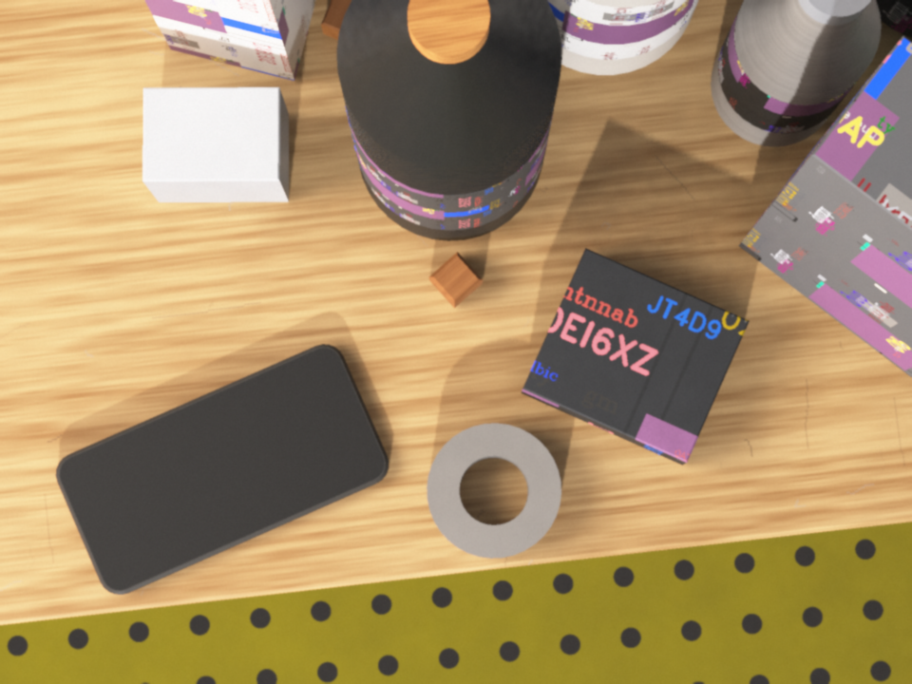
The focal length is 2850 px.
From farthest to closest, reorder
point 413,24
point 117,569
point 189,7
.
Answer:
point 117,569
point 189,7
point 413,24

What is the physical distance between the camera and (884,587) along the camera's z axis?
2.165m

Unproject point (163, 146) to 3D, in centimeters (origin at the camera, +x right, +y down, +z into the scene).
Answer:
(-13.0, -8.7, 127.1)

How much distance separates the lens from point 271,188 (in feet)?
4.248

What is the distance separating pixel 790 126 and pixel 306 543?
29.5 cm

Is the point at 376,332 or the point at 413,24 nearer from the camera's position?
the point at 413,24

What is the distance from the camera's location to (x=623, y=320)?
1.306m

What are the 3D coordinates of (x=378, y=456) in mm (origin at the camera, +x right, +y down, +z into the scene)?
(-36, 53, 1321)

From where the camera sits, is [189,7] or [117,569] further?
[117,569]

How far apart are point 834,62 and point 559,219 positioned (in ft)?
0.657

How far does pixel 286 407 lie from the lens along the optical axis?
1.323m

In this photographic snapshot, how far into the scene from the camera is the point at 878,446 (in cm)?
132.9

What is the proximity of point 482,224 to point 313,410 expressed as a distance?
119 millimetres

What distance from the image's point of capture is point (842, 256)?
1.189 m

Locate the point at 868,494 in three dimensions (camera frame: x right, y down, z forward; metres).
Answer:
(0.192, 0.071, 1.328)

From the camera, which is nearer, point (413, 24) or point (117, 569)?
point (413, 24)

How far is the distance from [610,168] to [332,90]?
0.446ft

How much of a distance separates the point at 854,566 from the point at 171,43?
0.996 metres

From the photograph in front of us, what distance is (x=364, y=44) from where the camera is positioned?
1089 millimetres

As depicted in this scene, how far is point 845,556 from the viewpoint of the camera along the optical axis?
216.7cm

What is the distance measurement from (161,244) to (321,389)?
10.3 cm

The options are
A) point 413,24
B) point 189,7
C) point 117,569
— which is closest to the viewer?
point 413,24

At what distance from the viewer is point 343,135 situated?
4.405 feet
